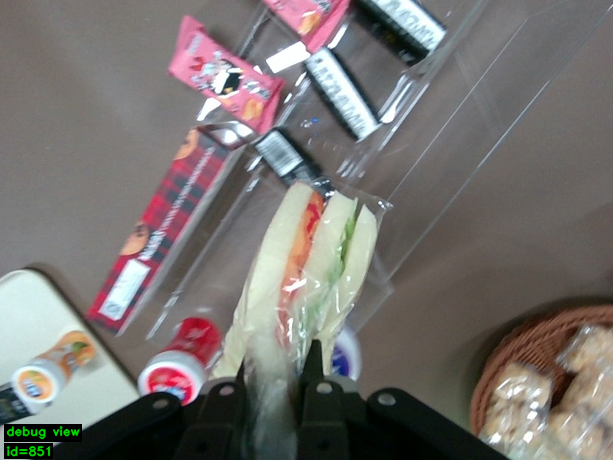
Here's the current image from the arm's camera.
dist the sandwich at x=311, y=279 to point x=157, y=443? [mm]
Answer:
76
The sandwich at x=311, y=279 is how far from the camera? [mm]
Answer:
149
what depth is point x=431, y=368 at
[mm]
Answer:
513
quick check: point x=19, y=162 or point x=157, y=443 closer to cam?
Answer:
point x=157, y=443
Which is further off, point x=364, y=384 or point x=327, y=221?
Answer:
point x=364, y=384
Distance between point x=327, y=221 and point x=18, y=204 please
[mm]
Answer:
494
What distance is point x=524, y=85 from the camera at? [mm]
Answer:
406
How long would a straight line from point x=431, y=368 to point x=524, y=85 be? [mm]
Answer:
376
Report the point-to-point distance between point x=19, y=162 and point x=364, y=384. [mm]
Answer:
542
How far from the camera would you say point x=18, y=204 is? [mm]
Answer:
474
